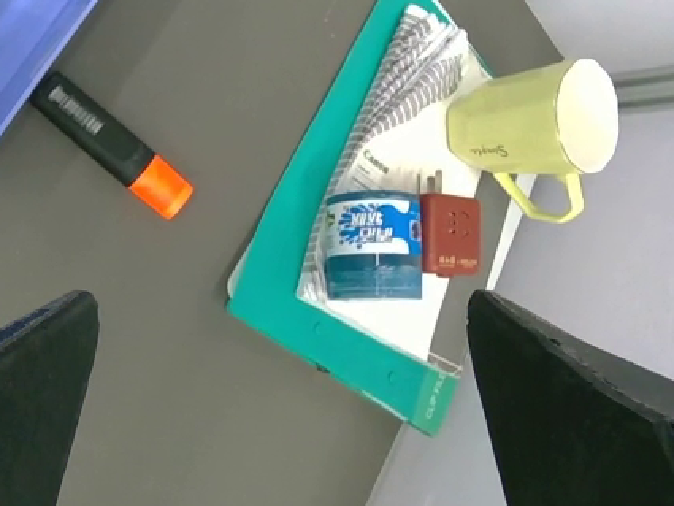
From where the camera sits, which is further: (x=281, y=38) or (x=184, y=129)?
(x=281, y=38)

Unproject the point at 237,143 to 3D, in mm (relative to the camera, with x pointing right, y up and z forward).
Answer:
(-68, 75, 417)

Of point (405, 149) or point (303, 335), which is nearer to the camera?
point (303, 335)

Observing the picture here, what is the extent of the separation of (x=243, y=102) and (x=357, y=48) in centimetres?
11.3

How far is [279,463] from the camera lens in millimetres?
458

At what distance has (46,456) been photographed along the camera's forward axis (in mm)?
117

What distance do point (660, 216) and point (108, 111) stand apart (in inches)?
18.16

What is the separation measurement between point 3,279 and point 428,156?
332 millimetres

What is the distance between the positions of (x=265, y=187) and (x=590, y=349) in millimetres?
344

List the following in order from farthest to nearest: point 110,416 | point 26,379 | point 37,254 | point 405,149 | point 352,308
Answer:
point 405,149 > point 352,308 > point 110,416 > point 37,254 > point 26,379

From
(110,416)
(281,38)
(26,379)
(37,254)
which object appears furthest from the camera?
(281,38)

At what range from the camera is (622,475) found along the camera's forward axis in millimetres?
85

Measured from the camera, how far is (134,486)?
0.389m

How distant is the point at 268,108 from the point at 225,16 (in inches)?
2.68

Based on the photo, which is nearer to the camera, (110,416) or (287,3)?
(110,416)

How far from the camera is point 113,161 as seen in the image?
1.152 ft

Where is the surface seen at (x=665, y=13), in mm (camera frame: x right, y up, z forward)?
(291, 213, 555)

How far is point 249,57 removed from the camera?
16.46 inches

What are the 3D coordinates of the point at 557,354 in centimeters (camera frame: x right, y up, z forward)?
(3.6, -1.7, 10.5)

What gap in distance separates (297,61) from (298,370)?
0.226 meters

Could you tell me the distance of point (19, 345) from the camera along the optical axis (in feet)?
0.343

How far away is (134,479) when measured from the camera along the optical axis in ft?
1.275

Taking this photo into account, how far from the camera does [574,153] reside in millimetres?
449
